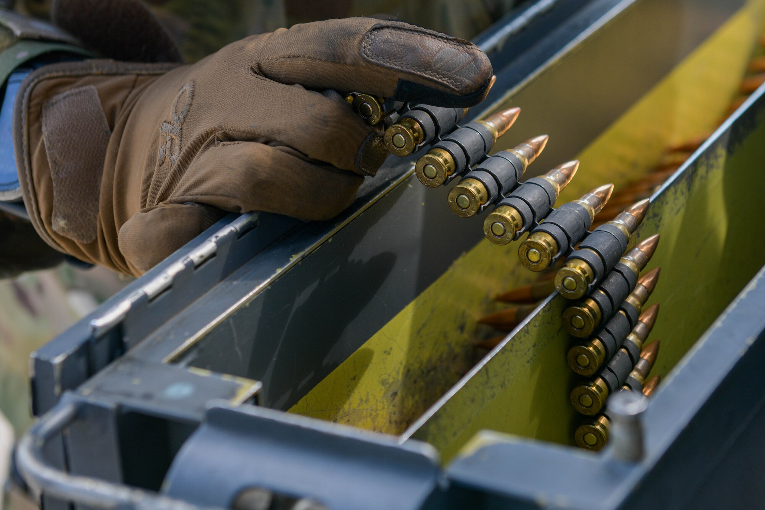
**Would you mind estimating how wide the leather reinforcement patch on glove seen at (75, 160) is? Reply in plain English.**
Maybe 2.7 cm.

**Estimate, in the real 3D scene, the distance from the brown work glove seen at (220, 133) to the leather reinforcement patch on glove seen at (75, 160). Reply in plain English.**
About 11.6 cm, straight-line.

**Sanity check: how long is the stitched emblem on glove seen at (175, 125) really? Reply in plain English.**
About 3.8 cm, I think.

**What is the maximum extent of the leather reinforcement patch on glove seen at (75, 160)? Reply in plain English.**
About 7.4 cm.

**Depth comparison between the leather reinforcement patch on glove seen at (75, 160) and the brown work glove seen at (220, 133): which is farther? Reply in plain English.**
The leather reinforcement patch on glove is farther.

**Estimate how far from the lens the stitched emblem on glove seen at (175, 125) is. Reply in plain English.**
It's about 49.8 cm away.

